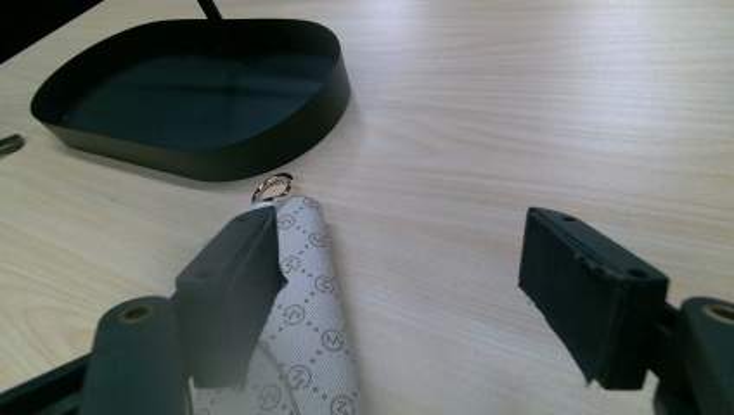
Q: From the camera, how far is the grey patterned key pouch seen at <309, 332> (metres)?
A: 0.141 metres
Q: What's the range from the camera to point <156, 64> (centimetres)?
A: 37.7 centimetres
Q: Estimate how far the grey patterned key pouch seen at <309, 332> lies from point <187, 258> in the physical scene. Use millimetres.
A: 107 millimetres
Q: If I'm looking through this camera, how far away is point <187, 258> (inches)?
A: 8.3 inches
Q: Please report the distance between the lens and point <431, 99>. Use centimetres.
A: 25.5 centimetres
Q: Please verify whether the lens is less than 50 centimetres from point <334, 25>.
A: Yes
